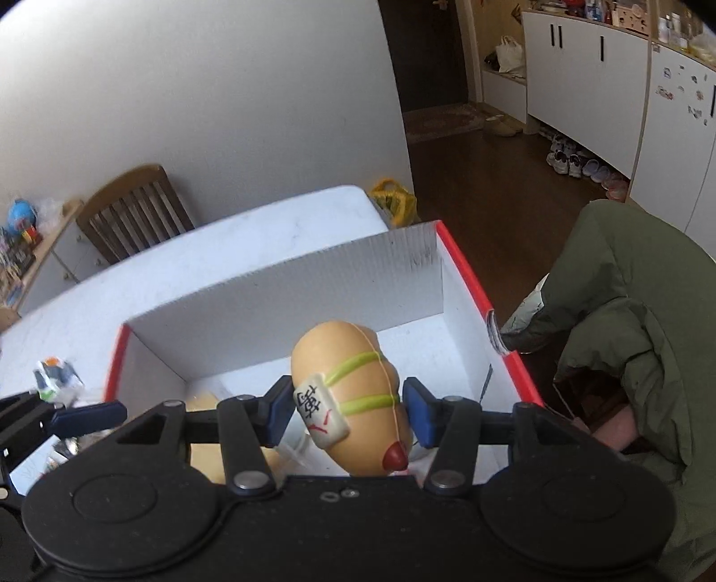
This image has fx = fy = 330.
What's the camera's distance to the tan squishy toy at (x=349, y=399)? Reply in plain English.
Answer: 4.4 in.
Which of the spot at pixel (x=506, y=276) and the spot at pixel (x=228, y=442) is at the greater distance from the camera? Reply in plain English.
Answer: My answer is the spot at pixel (x=506, y=276).
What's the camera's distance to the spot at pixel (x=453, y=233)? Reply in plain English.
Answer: It's roughly 57.5 in from the lens.
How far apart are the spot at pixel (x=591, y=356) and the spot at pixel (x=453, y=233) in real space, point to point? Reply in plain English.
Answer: I get 47.6 in.
